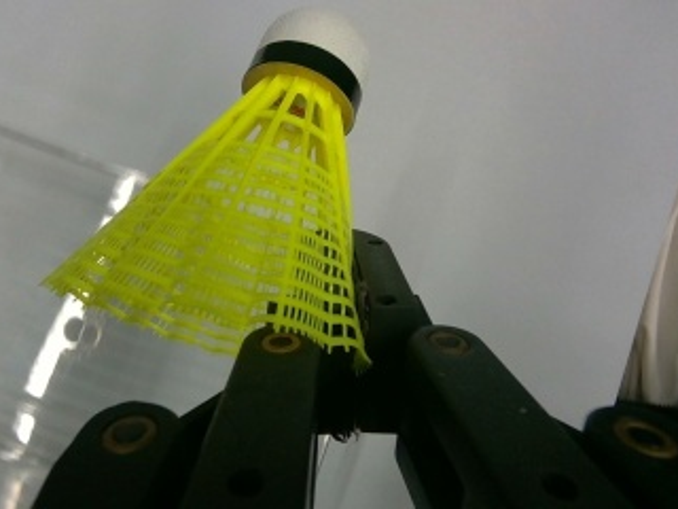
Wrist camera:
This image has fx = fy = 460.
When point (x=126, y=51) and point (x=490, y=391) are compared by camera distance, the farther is point (x=126, y=51).
